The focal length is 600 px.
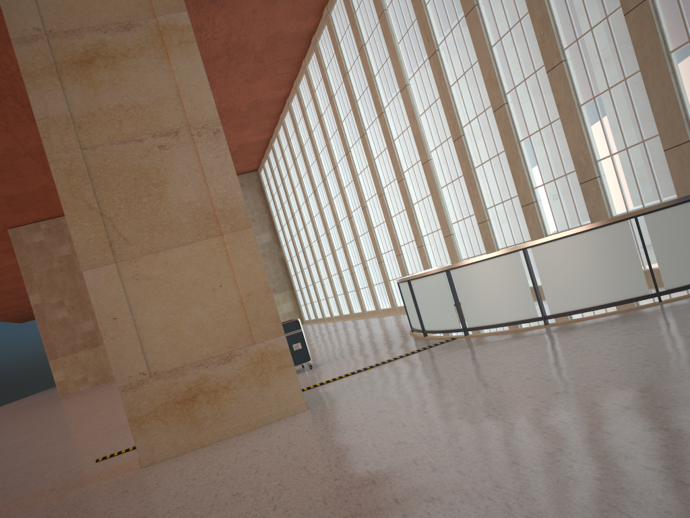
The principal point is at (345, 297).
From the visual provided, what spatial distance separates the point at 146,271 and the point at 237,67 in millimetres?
30690

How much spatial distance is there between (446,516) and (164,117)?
8.84 metres

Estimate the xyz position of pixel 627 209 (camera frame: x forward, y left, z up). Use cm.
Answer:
(1669, -791, 248)

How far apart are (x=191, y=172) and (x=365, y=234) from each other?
27890 mm

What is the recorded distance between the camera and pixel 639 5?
1432cm

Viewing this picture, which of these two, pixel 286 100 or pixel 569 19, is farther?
pixel 286 100

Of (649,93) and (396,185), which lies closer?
(649,93)

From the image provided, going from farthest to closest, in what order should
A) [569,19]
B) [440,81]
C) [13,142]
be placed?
1. [13,142]
2. [440,81]
3. [569,19]

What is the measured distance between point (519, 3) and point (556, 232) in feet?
23.8

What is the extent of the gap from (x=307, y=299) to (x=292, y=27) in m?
30.9

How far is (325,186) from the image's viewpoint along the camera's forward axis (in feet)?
141

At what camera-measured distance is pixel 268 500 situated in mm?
6388

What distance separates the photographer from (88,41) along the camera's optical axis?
1049 centimetres

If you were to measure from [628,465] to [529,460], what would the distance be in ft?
2.98

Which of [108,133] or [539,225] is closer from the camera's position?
[108,133]

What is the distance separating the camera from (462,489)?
508cm

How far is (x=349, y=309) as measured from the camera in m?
46.5

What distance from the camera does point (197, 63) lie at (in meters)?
10.9

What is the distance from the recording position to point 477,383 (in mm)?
8966

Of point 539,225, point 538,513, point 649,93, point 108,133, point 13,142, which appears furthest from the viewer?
point 13,142

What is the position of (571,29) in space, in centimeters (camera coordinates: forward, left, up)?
(1676, -637, 755)

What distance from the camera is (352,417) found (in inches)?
364

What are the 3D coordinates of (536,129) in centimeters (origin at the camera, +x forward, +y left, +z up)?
(1945, -623, 551)
